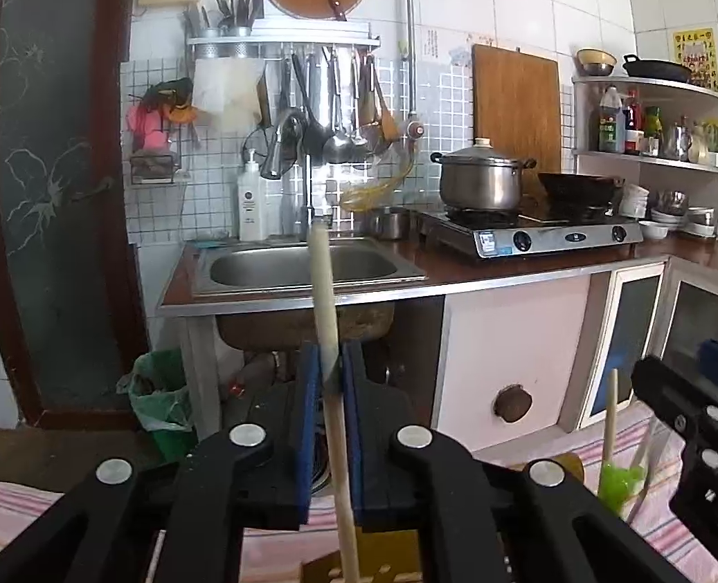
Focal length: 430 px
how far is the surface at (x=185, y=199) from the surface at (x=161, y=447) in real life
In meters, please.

roughly 0.76 meters

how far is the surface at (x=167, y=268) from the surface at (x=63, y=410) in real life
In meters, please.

roughly 0.80 meters

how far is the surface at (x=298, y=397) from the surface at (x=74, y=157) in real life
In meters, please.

roughly 1.43 meters

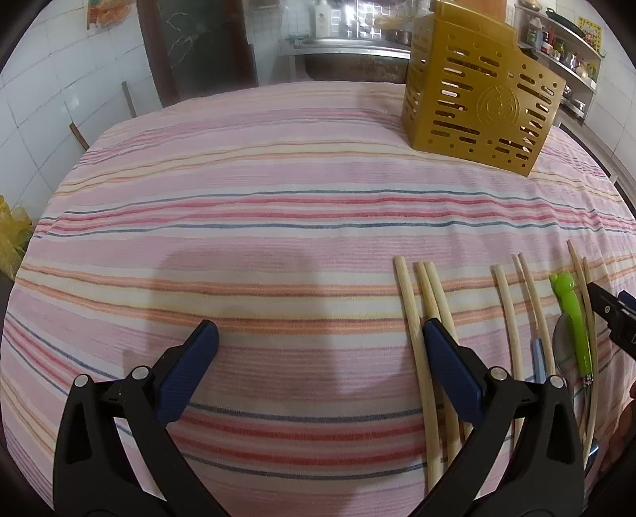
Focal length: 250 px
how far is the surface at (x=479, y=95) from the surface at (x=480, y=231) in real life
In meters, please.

roughly 0.12 meters

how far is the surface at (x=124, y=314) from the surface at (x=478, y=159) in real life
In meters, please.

roughly 0.32 meters

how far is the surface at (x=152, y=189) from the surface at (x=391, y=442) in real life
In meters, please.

roughly 0.24 meters

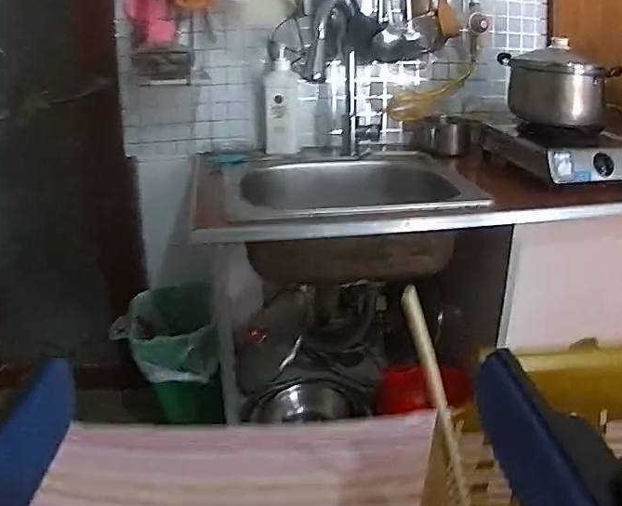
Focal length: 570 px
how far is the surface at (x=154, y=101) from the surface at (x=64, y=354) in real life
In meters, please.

roughly 0.86 meters

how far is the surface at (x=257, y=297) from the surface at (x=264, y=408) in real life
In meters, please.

roughly 0.42 meters

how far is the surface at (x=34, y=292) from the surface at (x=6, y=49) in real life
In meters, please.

roughly 0.73 meters

